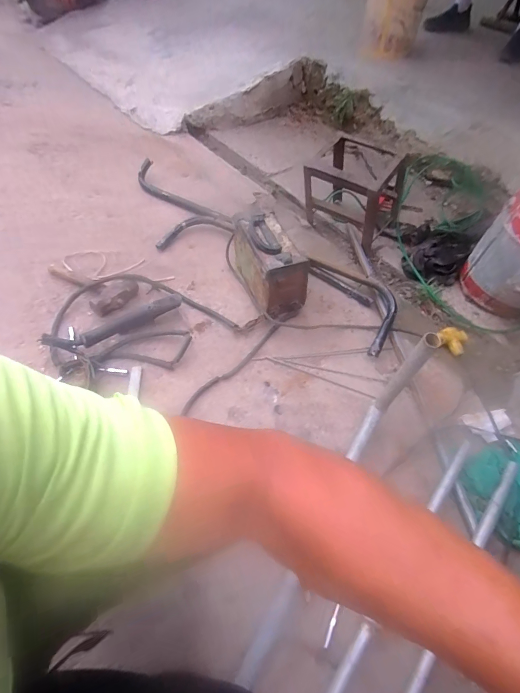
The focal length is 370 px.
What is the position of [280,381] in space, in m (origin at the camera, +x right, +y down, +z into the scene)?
(0.056, 0.095, 1.004)

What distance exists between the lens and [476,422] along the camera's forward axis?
92.8 centimetres

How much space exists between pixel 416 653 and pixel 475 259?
42.79 inches

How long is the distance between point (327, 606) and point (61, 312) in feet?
3.403

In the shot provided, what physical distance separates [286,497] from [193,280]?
41.16 inches

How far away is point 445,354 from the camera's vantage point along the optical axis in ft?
3.640

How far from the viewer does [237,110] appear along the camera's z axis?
204.5 cm

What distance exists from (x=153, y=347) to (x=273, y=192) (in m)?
0.979

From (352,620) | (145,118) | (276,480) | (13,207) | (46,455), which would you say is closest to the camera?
(46,455)

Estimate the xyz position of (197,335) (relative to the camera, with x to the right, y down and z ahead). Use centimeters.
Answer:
(-18.3, -3.3, 108.2)

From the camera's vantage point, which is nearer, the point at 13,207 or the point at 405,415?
the point at 405,415

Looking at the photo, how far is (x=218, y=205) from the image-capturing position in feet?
5.303

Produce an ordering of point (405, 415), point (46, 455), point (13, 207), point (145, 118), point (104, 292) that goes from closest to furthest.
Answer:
1. point (46, 455)
2. point (405, 415)
3. point (104, 292)
4. point (13, 207)
5. point (145, 118)

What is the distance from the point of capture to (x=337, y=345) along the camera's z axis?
3.522 feet

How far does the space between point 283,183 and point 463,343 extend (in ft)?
3.725

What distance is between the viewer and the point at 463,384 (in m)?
1.033

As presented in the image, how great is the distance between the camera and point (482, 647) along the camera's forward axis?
18.5 cm

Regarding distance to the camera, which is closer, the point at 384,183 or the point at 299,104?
the point at 384,183

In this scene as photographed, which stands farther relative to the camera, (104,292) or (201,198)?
(201,198)

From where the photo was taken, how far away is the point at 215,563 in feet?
2.312

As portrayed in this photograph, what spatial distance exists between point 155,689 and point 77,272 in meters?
1.081

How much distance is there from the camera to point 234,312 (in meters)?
1.144

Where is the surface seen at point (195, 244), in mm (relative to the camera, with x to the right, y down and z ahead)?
(-237, -371, 1341)
